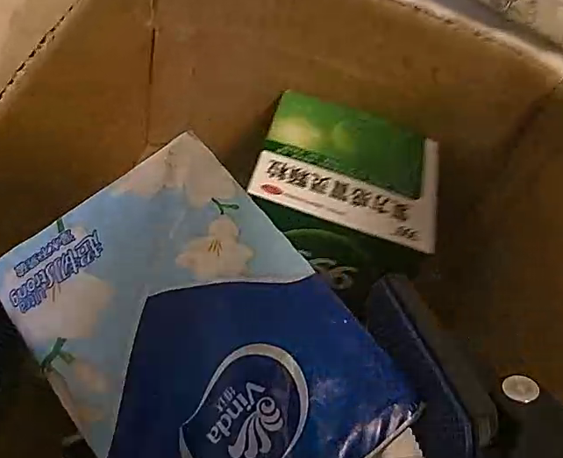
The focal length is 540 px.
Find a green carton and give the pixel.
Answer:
[347,177]

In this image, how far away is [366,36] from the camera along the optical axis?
0.247m

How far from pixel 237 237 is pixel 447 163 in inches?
8.88

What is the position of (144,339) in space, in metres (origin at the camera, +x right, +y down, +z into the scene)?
(-0.023, 0.019, 0.090)

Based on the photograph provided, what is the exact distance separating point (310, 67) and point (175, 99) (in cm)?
8.4

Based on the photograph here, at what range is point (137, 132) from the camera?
0.296 m

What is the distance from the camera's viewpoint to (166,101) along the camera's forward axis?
30.4 cm

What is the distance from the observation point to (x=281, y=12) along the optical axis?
24.7 cm

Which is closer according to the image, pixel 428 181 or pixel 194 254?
pixel 194 254

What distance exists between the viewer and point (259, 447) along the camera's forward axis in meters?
0.085

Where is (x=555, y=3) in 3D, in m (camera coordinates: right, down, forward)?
(0.276, -0.203, 0.445)

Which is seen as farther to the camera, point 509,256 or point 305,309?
point 509,256

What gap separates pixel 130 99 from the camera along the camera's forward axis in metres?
0.267

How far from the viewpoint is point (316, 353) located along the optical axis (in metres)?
0.091

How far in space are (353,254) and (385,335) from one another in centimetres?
14.9

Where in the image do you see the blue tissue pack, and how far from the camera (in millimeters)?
[209, 345], 90 millimeters

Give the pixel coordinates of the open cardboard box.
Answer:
(75, 99)

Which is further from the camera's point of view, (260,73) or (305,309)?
(260,73)

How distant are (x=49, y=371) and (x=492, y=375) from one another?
0.077 metres

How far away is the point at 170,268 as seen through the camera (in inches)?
3.74
